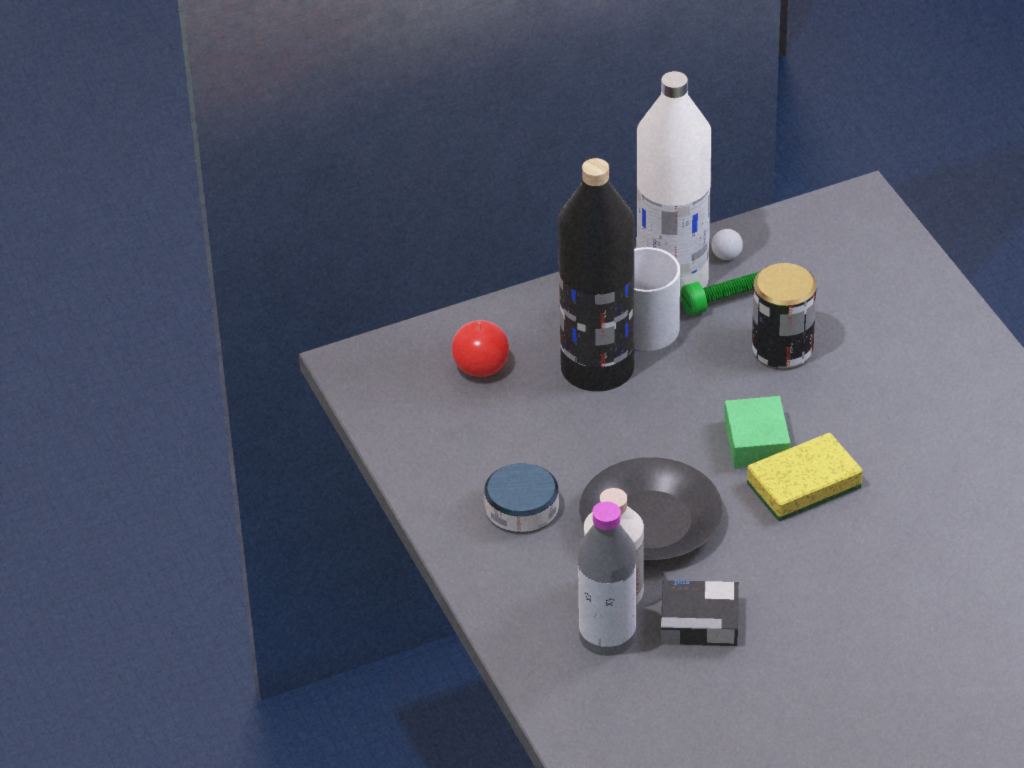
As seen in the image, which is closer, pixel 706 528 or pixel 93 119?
pixel 706 528

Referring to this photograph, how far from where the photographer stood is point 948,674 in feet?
12.508

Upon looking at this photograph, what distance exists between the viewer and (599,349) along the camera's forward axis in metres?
4.102

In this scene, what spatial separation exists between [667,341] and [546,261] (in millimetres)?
548

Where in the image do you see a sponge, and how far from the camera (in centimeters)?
[804,476], 399.7 centimeters

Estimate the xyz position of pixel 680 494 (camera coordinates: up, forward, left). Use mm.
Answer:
(-127, 4013, -194)

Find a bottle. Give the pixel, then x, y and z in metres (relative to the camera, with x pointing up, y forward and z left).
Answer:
(675, 180), at (0.240, 4.127, -0.193)

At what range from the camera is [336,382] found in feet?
13.686

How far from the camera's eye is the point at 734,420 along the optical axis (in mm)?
4058

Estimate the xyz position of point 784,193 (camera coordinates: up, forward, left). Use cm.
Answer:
(31.8, 583.5, -45.5)

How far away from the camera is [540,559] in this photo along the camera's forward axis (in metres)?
3.953

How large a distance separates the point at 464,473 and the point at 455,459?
26 mm

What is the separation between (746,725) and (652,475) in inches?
15.02

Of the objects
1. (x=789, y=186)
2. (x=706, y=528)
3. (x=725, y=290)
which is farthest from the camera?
(x=789, y=186)

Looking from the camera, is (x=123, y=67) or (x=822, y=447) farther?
(x=123, y=67)

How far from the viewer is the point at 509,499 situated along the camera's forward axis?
3973mm

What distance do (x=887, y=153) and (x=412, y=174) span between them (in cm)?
159.2

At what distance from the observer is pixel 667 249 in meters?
4.202

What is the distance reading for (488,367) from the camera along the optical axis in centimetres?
413.8
